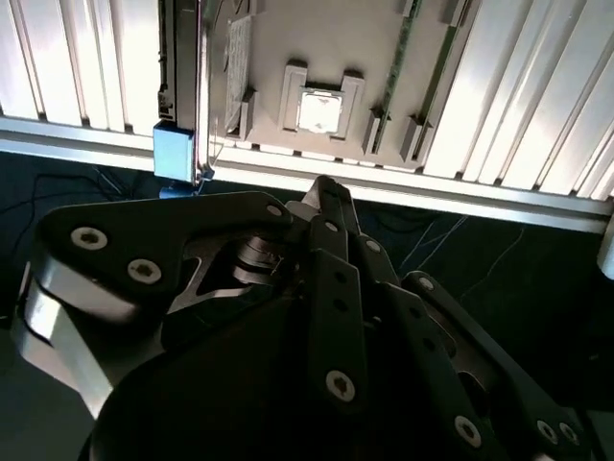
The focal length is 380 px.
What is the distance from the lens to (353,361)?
0.234 ft

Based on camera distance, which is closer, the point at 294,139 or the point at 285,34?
the point at 285,34

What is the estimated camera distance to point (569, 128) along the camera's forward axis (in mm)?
342

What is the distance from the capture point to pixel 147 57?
0.318 meters

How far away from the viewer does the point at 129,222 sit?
84 mm

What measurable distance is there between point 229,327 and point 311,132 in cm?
27.7

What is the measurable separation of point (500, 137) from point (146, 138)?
1.087ft

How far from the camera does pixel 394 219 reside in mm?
1377

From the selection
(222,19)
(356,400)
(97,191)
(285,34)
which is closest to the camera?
(356,400)

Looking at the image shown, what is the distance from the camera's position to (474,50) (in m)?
0.309

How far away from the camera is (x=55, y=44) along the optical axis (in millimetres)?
314

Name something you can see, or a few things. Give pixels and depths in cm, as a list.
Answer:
- disk [180, 67]: 17.7 cm

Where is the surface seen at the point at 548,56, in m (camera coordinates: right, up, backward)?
(0.201, 0.142, -0.310)

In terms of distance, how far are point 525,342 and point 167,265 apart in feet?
6.771

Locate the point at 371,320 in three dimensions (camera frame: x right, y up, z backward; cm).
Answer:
(1.7, -2.3, -9.7)

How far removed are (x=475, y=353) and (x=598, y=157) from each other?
359mm

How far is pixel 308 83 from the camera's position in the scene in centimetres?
31.8

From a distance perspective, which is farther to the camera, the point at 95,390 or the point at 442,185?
the point at 442,185
